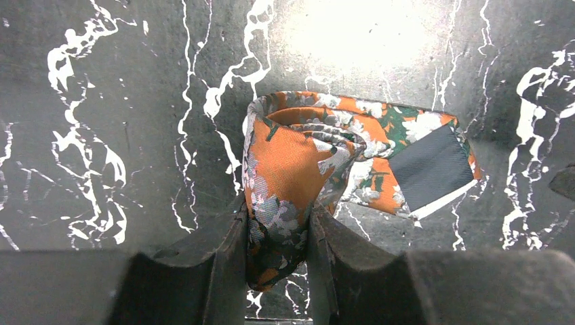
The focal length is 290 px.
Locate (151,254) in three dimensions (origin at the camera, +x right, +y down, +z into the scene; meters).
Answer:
(-0.107, 0.073, 0.238)

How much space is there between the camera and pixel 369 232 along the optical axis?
0.752 feet

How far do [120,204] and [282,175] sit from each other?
176 mm

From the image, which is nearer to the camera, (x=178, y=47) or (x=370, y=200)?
(x=370, y=200)

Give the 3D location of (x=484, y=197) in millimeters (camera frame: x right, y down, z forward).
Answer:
(153, 24, 219)

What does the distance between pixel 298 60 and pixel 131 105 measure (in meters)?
0.120

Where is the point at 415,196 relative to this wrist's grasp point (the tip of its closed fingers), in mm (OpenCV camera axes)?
(79, 0, 19)

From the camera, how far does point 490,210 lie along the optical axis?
22.2 cm

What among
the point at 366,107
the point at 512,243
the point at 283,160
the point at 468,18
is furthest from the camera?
the point at 512,243

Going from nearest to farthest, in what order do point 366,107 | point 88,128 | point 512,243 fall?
point 366,107 < point 88,128 < point 512,243

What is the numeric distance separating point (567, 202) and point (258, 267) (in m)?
0.247

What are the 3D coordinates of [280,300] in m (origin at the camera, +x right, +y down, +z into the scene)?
(-0.002, 0.116, 0.249)

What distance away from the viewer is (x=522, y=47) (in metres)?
0.189

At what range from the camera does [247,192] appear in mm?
114

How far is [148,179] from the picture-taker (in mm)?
220

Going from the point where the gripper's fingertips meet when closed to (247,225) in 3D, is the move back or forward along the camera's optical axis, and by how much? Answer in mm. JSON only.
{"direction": "back", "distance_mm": 38}

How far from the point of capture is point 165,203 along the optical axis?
0.738 feet

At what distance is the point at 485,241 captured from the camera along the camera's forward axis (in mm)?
230

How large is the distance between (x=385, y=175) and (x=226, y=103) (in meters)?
0.114

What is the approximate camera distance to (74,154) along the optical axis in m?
0.215

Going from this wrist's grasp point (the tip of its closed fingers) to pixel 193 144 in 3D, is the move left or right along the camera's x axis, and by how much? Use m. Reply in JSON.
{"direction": "left", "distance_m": 0.061}

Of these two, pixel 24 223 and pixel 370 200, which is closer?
pixel 370 200

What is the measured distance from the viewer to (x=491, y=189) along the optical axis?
217 mm

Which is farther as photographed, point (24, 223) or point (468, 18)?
point (24, 223)

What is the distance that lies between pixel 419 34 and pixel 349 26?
4.6 centimetres

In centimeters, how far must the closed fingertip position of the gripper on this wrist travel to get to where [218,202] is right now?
8.8

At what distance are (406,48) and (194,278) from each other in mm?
197
